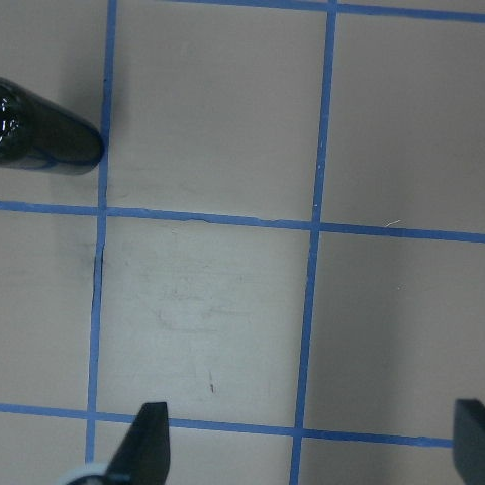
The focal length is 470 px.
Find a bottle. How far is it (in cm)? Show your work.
Pixel: (0, 125)
Opposite edges: (19, 168), (27, 90)
Size in pixels = √((27 - 19)² + (168 - 90)²) = 78 px
Real size ≈ 6.4 cm
Distance from the camera = focal length × real size / size in pixels = 470 × 6.4 / 78 = 38.6 cm
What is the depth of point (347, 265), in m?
0.525
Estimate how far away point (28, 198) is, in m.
0.526
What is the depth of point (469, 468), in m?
0.134
